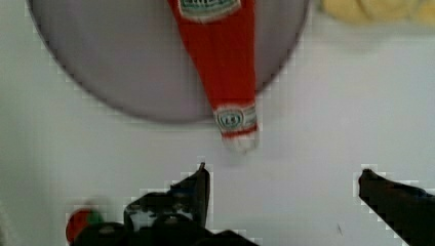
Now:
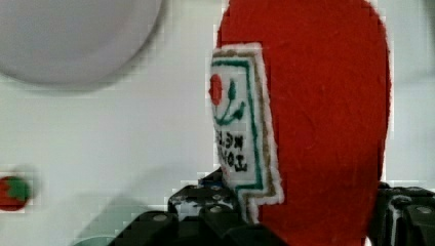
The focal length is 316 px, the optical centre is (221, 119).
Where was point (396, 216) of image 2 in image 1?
on the gripper
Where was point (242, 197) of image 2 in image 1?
moved
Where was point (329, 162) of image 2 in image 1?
moved
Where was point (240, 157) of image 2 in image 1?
moved
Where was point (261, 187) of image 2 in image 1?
moved
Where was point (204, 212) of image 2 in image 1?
on the gripper
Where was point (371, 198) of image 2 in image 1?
on the gripper
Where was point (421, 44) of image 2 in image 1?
out of view
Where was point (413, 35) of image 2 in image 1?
out of view
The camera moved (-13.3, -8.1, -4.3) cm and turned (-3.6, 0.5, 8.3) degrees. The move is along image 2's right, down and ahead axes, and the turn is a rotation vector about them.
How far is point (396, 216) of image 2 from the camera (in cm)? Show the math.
In image 1: it moves with the camera, so can't triangulate
Depth ≈ 12.3 cm
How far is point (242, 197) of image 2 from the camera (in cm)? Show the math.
In image 1: it moved, so can't triangulate
Depth ≈ 11.8 cm
